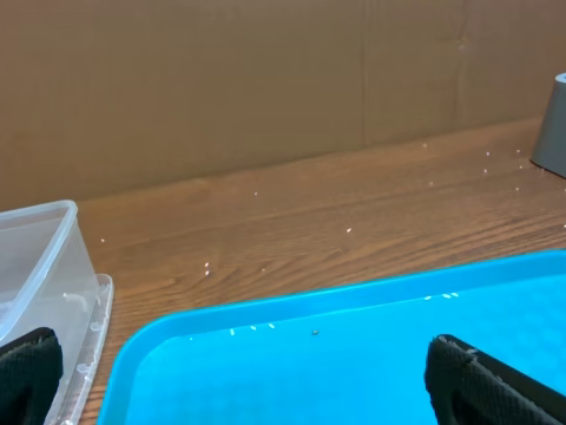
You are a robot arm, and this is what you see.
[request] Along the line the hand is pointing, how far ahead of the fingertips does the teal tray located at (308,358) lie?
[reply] The teal tray located at (308,358) is 5.5 in ahead.
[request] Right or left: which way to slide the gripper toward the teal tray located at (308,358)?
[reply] Right, I think.
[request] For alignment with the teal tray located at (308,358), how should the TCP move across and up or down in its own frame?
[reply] To line the gripper up with the teal tray located at (308,358) in its own frame, it should move 1.9 in right and 5.9 in down.
